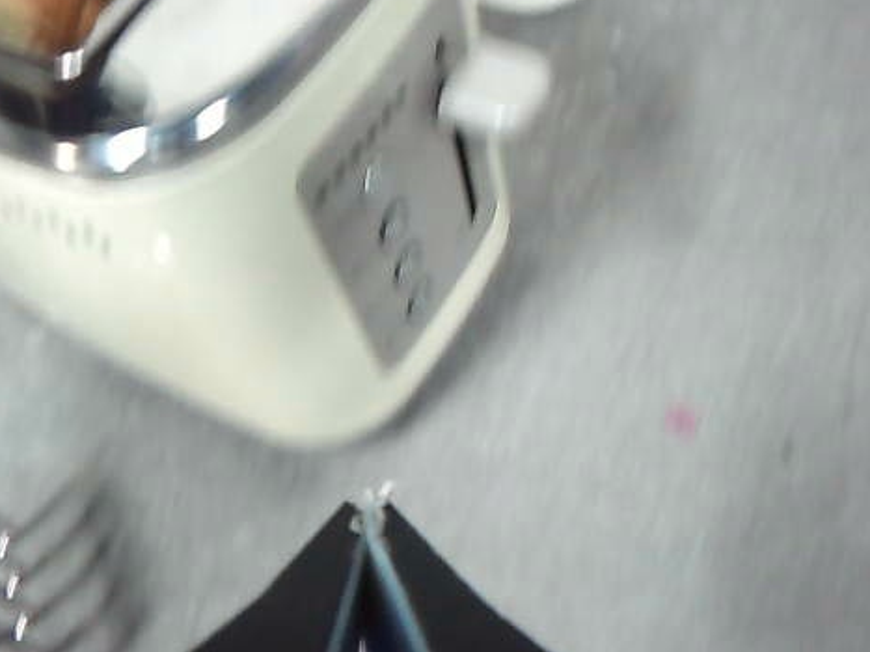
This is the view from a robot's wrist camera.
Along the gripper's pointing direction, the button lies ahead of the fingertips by 145 millimeters.
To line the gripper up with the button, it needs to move 5 millimeters right.
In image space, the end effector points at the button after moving up.
